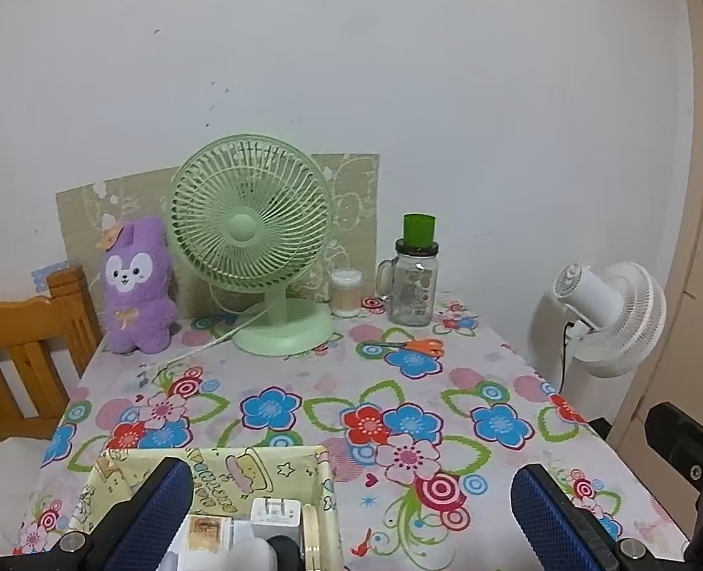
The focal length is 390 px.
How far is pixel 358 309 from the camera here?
27.44 inches

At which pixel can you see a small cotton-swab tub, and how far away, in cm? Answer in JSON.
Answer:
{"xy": [347, 293], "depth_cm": 67.6}

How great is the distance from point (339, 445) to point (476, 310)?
0.57 m

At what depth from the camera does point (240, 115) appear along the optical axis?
58.9 cm

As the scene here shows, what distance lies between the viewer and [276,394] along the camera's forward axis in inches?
18.99

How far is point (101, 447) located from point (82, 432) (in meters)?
0.05

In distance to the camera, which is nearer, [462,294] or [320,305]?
[320,305]

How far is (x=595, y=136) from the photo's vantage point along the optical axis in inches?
30.10

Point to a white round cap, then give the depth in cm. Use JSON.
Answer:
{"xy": [255, 561], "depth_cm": 21.6}

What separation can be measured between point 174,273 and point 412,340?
0.44 m

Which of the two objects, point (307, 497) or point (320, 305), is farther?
point (320, 305)

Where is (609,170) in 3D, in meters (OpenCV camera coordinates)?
(0.665, -0.334, 0.811)

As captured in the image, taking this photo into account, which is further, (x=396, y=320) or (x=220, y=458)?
(x=396, y=320)

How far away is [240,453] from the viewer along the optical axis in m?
0.27

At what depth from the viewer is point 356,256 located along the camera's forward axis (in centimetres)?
74.1

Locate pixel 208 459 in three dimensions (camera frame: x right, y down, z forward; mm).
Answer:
(-113, 132, 262)

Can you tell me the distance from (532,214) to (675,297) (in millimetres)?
704

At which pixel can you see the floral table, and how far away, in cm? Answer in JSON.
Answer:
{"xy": [471, 434], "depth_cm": 41.0}

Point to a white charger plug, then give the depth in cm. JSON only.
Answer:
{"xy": [275, 518], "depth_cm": 25.3}

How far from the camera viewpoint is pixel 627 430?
1135mm

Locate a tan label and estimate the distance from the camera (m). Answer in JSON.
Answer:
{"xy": [205, 535], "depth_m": 0.253}

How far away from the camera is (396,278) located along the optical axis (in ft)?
2.12

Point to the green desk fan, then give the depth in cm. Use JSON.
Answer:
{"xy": [258, 240], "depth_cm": 45.8}
